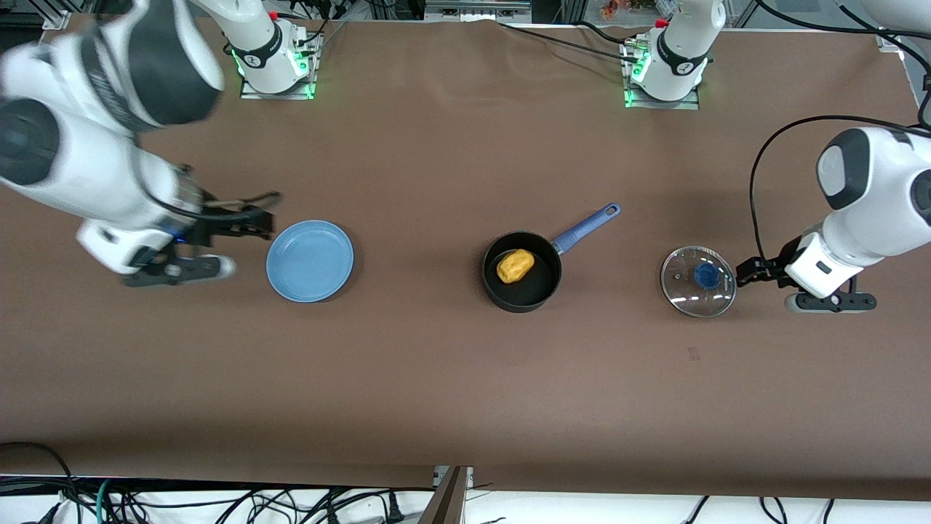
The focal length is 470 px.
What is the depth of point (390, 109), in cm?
124.2
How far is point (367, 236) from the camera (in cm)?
113.1
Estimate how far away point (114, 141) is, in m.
0.43
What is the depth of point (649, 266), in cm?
110.5
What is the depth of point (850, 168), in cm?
61.2
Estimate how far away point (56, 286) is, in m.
1.09
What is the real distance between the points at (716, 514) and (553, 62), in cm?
112.6
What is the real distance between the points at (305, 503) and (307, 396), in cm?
20.8
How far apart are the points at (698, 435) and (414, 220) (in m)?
0.78
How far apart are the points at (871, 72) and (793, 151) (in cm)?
36.7
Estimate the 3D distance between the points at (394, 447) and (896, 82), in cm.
160.2
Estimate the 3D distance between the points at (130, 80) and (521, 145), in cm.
90.9
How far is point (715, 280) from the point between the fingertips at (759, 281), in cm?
15.8
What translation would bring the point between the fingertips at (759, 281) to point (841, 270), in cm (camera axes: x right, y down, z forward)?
-2.3, -2.4, -22.0
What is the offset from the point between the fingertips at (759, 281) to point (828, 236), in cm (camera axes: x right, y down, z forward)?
-4.1, -7.1, -22.0
